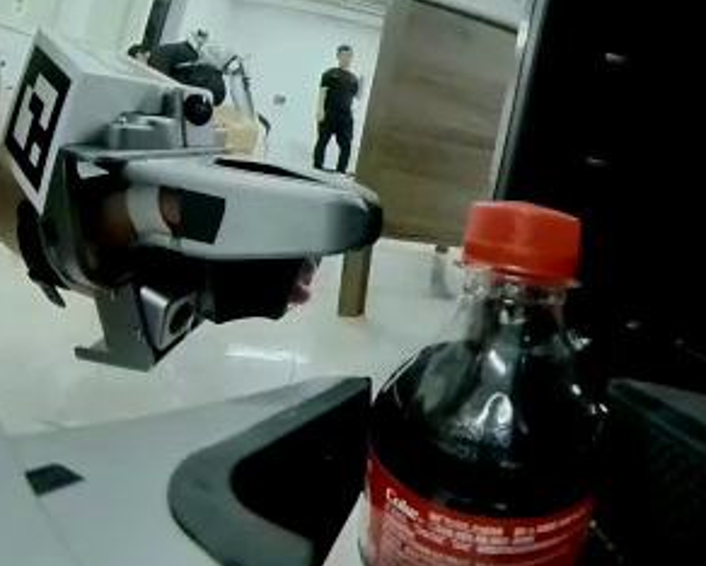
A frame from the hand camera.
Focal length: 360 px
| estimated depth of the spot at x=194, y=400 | 56.5 cm. |
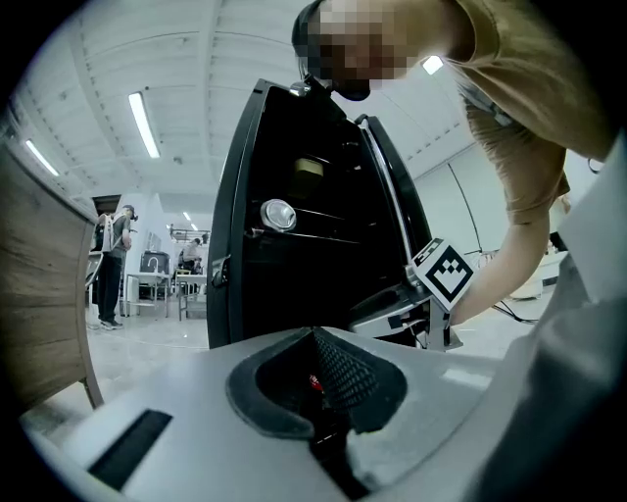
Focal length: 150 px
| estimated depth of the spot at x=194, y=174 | 254.3 cm. |
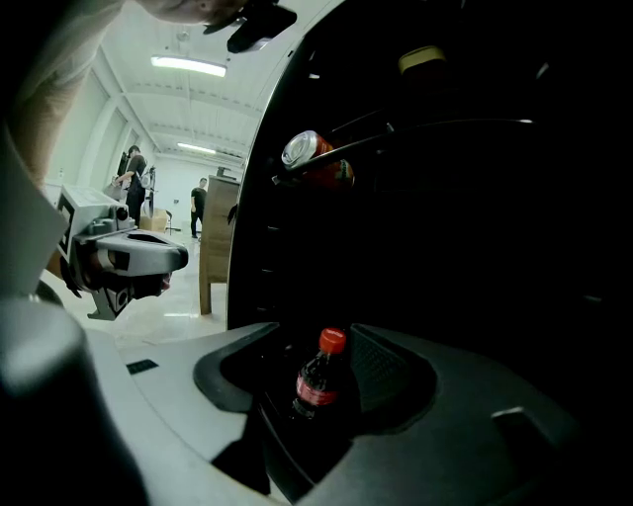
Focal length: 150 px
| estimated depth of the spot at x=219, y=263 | 73.7 cm. |
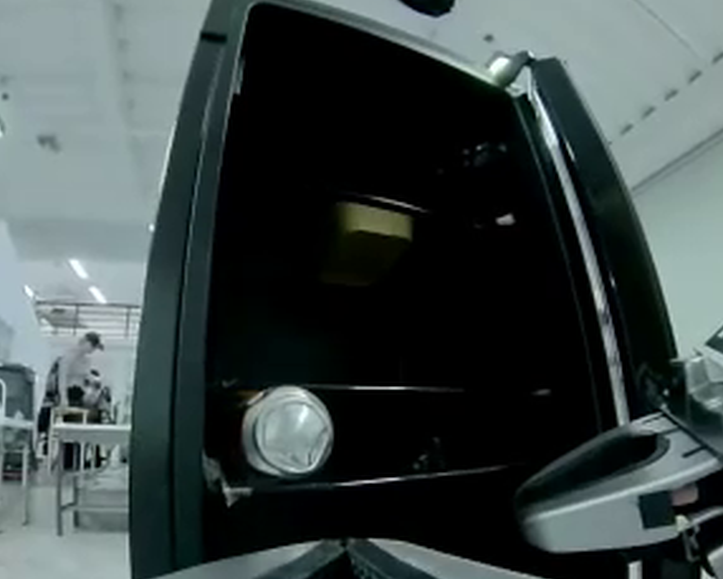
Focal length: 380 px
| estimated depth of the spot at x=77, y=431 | 223.3 cm. |
